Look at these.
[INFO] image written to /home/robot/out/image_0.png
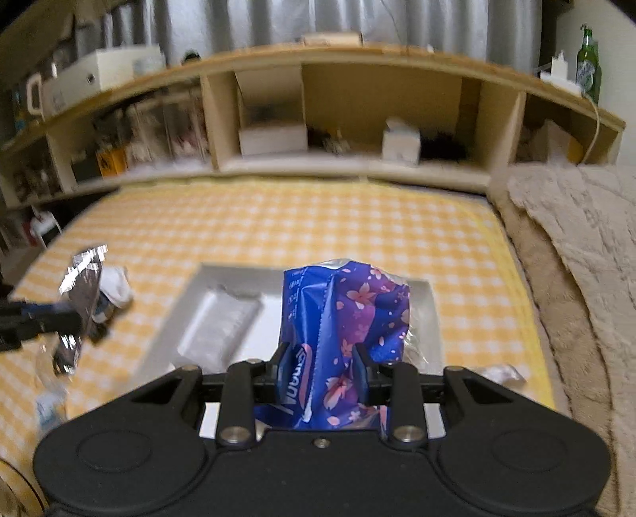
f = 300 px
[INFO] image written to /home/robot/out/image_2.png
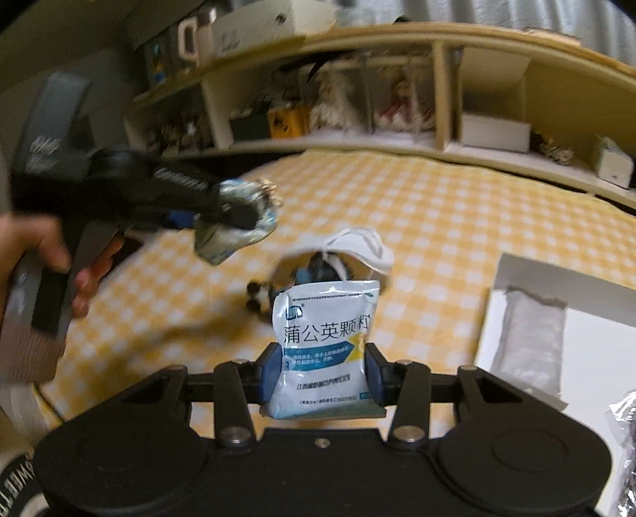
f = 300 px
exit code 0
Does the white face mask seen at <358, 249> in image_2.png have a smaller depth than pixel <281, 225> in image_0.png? Yes
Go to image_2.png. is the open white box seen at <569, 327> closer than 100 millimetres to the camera No
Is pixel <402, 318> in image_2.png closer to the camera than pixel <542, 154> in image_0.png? Yes
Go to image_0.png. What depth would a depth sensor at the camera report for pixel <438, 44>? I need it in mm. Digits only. 627
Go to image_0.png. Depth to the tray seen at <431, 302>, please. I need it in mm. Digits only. 335
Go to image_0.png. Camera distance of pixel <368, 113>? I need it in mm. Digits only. 742
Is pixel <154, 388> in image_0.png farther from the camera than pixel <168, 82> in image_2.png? No
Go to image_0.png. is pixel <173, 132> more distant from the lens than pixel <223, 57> Yes
